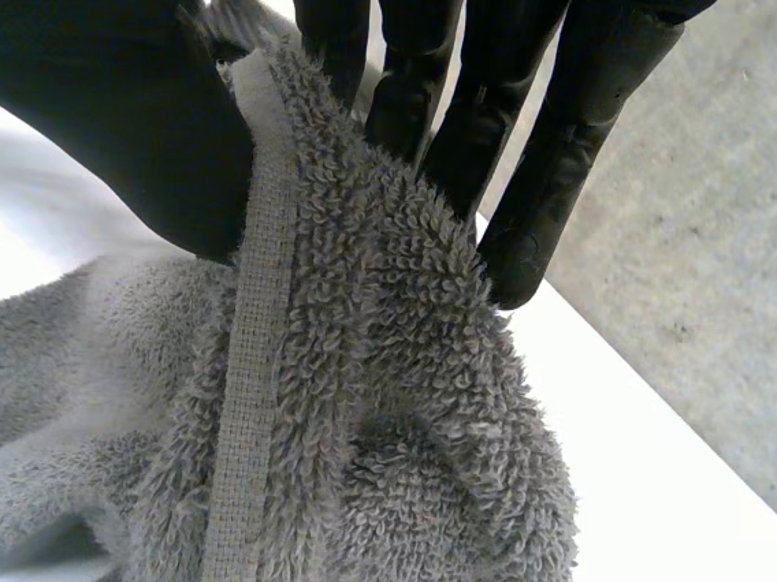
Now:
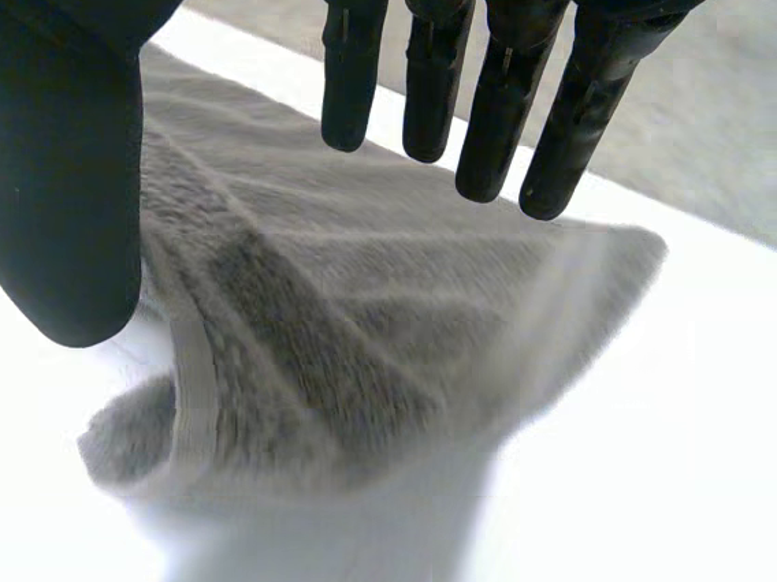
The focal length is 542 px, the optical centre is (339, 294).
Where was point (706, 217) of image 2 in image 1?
[751, 477]
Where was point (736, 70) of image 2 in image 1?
out of view
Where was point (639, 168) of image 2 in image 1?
[705, 409]
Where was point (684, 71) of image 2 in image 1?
[772, 350]
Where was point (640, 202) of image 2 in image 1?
[695, 439]
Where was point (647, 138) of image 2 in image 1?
[721, 388]
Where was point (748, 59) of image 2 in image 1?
out of view
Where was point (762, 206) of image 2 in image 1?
out of view
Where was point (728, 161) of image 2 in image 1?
out of view
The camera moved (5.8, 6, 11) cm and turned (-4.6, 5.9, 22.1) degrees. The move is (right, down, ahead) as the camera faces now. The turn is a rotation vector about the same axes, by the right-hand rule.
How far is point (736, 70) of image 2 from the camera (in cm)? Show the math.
Same point in image 1: out of view, so can't triangulate
Estimated depth ≈ 50.2 cm
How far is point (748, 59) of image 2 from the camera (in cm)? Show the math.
Same point in image 1: out of view, so can't triangulate
Estimated depth ≈ 49.5 cm
